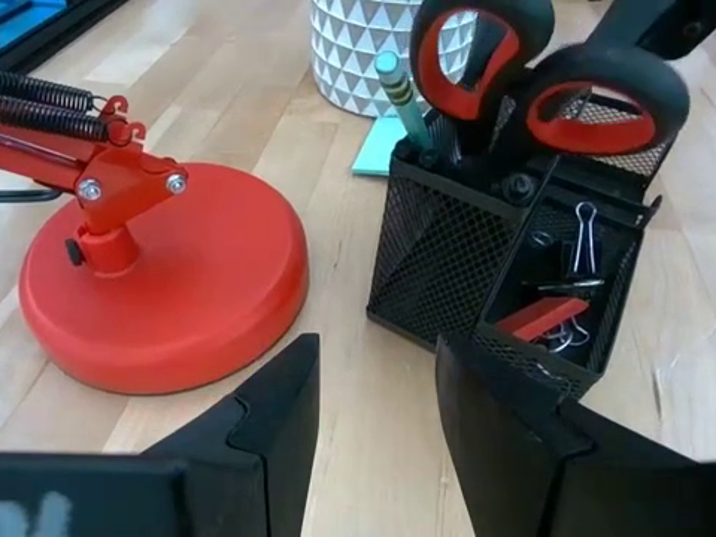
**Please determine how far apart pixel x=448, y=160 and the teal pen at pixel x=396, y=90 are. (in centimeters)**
Around 4.3 cm.

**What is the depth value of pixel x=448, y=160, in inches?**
7.1 in.

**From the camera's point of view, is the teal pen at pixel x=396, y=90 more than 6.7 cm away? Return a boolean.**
True

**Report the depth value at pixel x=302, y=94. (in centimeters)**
About 40.4 cm.

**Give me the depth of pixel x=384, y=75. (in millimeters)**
Close to 139 mm.

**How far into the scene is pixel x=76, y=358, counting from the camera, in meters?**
Somewhere near 0.199 m.

